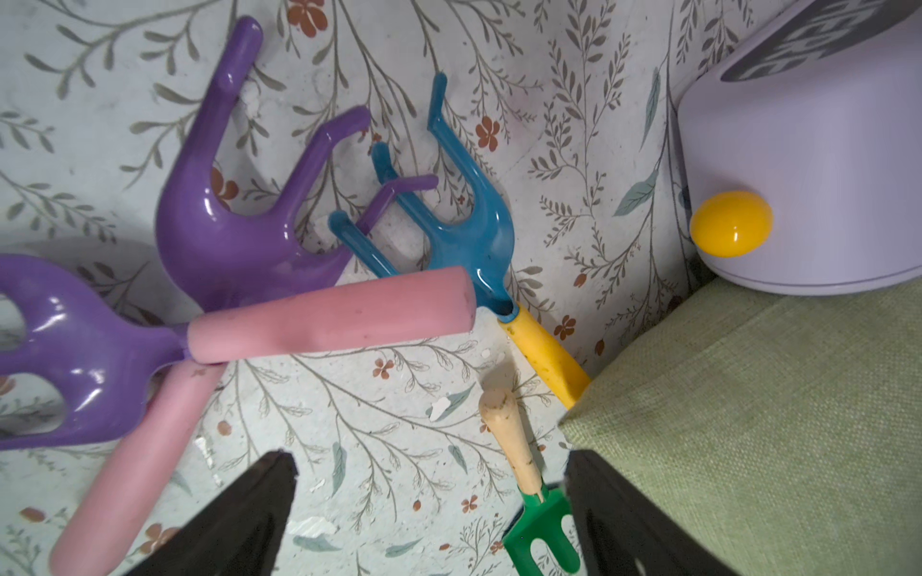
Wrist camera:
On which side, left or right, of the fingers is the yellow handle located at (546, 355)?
right
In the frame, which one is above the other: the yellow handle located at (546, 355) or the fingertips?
the yellow handle located at (546, 355)
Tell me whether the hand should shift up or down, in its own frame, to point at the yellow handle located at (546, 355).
down
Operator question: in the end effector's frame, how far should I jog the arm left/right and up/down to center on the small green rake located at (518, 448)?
right: 1.9 inches and down: 3.1 inches
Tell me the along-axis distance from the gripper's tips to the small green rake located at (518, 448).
2.6 inches
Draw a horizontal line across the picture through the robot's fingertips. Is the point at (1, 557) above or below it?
below
